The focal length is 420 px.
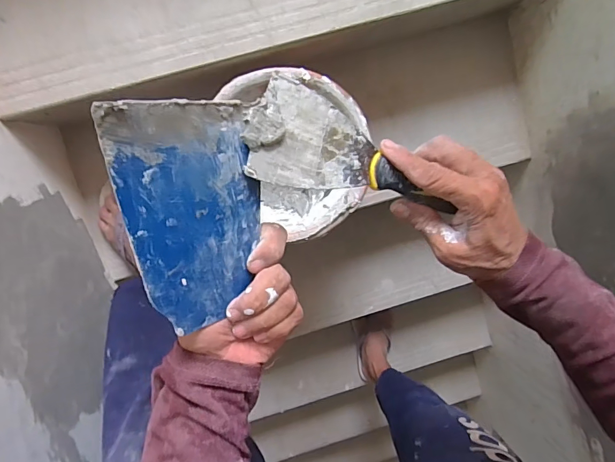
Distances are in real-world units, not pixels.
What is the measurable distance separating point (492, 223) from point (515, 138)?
58.9 cm

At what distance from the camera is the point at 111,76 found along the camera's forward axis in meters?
0.572

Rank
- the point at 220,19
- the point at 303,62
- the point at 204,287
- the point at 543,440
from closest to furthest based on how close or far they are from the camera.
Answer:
the point at 204,287, the point at 220,19, the point at 303,62, the point at 543,440

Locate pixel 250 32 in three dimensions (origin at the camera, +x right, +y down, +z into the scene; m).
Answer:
(-0.077, -0.268, 0.576)

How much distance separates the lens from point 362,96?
77.0cm

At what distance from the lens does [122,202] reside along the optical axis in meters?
0.231

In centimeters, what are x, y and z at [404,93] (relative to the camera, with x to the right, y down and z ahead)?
(17.8, -25.2, 77.6)

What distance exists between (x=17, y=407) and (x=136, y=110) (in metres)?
0.419

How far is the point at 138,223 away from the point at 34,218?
1.490 feet

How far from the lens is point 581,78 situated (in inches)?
24.79

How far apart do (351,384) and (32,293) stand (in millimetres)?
938

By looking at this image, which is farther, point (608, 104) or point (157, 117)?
point (608, 104)

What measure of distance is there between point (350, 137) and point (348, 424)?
4.605ft

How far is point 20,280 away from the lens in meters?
0.529

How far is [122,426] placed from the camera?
387 mm

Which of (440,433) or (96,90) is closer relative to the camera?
(96,90)

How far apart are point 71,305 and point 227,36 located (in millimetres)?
448

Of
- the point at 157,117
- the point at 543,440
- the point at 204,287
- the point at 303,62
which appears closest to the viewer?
the point at 157,117

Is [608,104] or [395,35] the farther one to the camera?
[395,35]

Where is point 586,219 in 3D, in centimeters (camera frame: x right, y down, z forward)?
(48.1, -2.0, 72.5)

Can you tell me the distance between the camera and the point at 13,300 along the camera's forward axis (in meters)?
0.505

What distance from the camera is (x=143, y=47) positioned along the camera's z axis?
569 millimetres

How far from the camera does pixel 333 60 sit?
2.343ft
